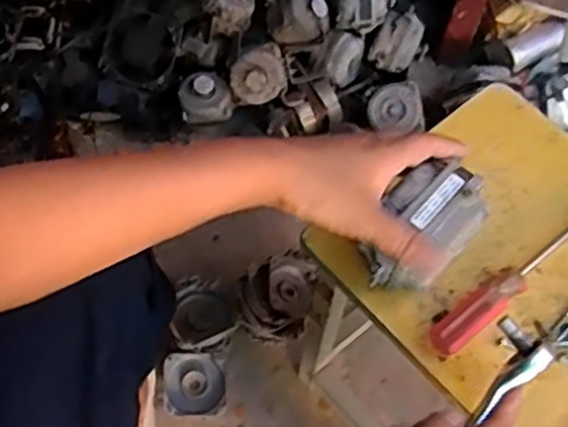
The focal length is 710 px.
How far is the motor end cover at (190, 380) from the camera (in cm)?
95.1
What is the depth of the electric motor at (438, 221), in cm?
51.1
